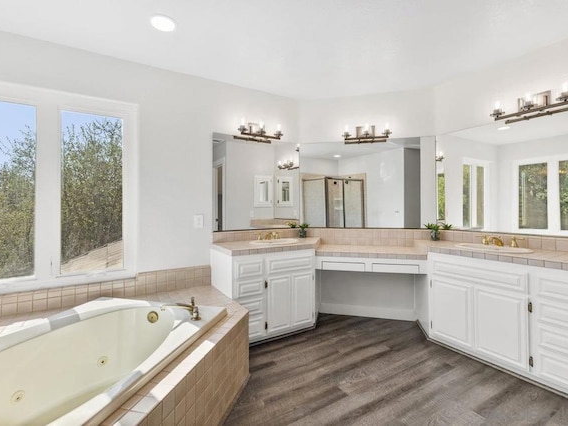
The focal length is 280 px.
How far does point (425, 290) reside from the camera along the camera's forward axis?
2887mm

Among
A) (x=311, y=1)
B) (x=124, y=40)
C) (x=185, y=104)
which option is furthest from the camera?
(x=185, y=104)

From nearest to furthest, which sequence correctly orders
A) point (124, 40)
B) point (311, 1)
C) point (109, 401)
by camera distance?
point (109, 401) < point (311, 1) < point (124, 40)

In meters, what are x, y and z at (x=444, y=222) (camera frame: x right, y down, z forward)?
(1.75, 0.11, 3.11)

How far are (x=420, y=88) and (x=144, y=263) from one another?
11.3 feet

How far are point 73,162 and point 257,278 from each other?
187 centimetres

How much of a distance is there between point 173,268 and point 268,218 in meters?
1.16

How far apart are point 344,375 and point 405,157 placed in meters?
2.37

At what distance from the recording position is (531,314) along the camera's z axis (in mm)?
2057

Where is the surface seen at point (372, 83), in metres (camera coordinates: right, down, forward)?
(0.94, -1.38, 3.03)

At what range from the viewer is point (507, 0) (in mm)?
1836

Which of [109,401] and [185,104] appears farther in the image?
[185,104]

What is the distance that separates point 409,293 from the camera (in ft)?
10.7

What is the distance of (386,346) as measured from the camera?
2651mm

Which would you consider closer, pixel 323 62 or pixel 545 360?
pixel 545 360

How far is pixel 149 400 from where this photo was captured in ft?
3.74

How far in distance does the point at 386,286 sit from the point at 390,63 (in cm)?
235

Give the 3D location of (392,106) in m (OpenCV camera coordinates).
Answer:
(1.26, -1.23, 3.29)

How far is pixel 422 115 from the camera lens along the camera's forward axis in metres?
3.21

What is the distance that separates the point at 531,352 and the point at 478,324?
1.16 feet

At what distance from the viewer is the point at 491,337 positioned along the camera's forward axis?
2.28 metres

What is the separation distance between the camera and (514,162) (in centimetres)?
265

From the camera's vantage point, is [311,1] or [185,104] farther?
[185,104]
